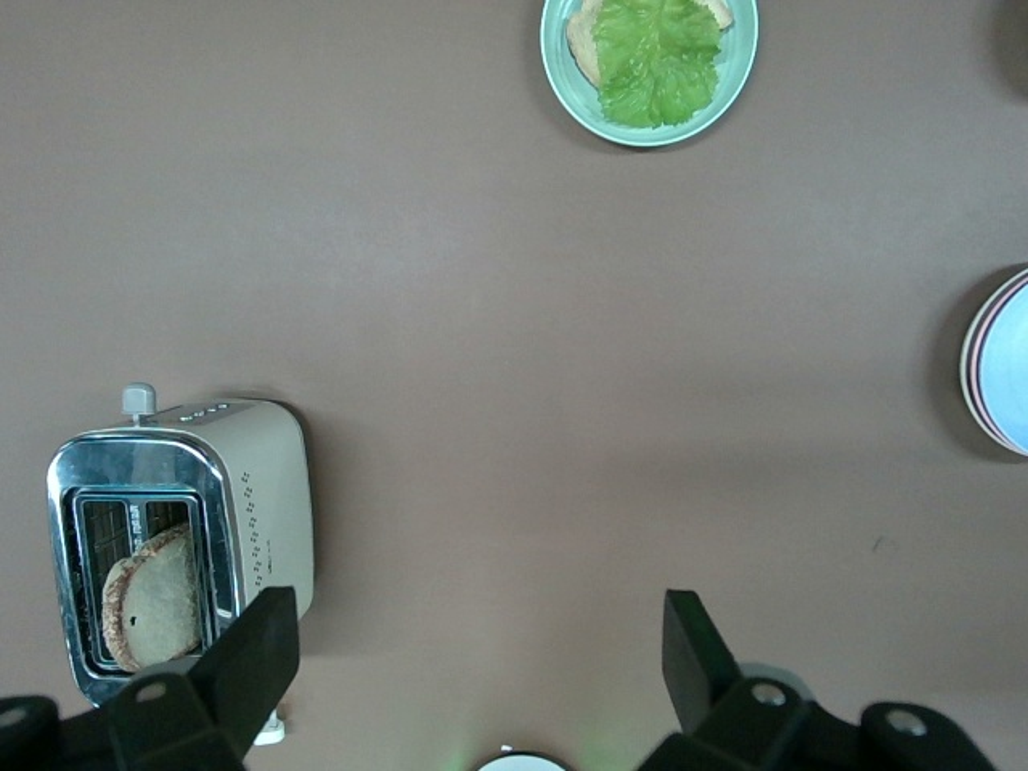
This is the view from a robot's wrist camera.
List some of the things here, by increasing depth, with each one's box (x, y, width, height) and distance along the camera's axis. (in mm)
bread slice: [101, 524, 100, 147]; 474 mm
silver toaster: [47, 384, 266, 321]; 500 mm
green lettuce leaf: [593, 0, 128, 127]; 548 mm
bread slice: [565, 0, 169, 88]; 556 mm
light blue plate: [540, 0, 218, 146]; 562 mm
light blue plate: [959, 270, 69, 183]; 575 mm

